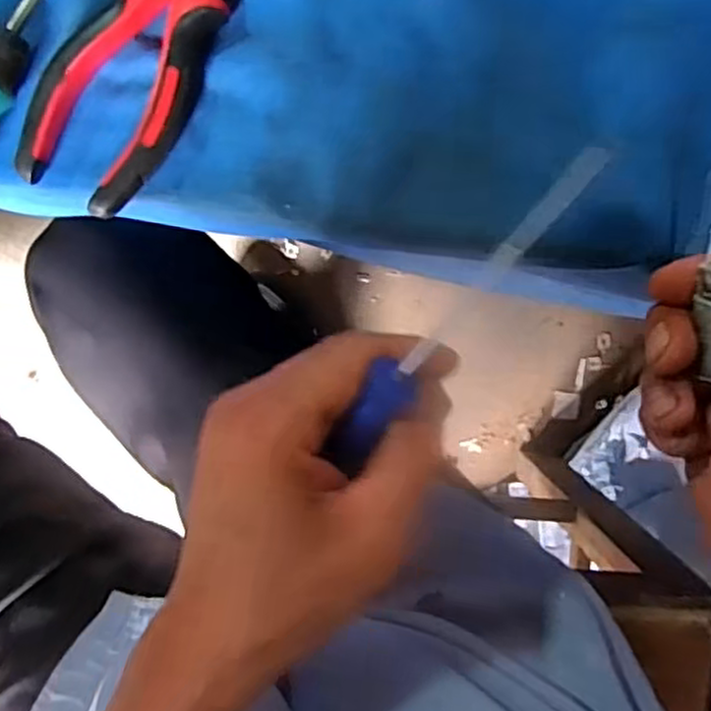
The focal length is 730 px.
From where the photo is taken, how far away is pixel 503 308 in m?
0.923

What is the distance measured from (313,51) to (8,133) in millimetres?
131

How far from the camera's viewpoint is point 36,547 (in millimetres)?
562

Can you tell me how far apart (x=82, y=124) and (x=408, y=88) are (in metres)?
0.138

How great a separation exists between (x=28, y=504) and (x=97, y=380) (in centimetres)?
17.2

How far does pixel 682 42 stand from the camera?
0.292 meters

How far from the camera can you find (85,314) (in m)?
0.463

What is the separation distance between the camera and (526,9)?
11.31 inches

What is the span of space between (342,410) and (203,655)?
0.304ft

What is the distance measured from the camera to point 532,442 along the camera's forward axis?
939mm

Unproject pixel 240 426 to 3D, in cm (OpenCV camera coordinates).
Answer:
(-3.9, 2.2, 24.4)

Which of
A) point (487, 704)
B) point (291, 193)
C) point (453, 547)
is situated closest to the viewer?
point (291, 193)

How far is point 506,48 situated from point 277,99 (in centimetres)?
9.6

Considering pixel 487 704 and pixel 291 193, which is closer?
pixel 291 193

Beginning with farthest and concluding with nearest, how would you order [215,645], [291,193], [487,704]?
1. [487,704]
2. [291,193]
3. [215,645]

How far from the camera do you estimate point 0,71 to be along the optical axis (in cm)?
27.9

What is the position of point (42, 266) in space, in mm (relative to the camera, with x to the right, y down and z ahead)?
(-217, -65, 494)

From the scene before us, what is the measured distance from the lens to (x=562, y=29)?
0.944ft

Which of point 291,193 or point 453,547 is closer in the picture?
point 291,193

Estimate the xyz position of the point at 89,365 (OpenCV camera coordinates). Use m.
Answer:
(-0.172, 0.003, 0.470)

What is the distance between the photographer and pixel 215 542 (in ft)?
0.830

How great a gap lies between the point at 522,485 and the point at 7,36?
2.599 ft
